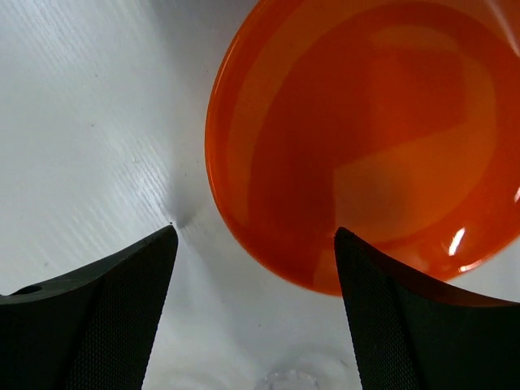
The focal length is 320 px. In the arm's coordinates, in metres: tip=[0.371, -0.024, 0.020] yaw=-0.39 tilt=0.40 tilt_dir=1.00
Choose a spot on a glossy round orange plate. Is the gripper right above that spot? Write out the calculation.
Glossy round orange plate: pixel (366, 117)
Spot straight below the gripper: (254, 233)
Offset right in the picture ≈ 0.047 m
Offset up in the picture ≈ 0.053 m
Picture right, in the arm's axes = (cos(yaw), sin(yaw)) = (cos(-0.39), sin(-0.39)) = (0.925, -0.380)
Picture up, in the arm's axes = (-sin(yaw), cos(yaw)) = (0.380, 0.925)
Move = offset right · picture right + offset up · picture up = 0.047 · (0.925, -0.380) + 0.053 · (0.380, 0.925) = (0.064, 0.031) m
New position = tip + move = (0.371, -0.024) + (0.064, 0.031) = (0.435, 0.007) m
Distance to move = √(0.064² + 0.031²) = 0.071 m
Lined up (within 0.02 m)? 0.071 ≥ 0.02, so no
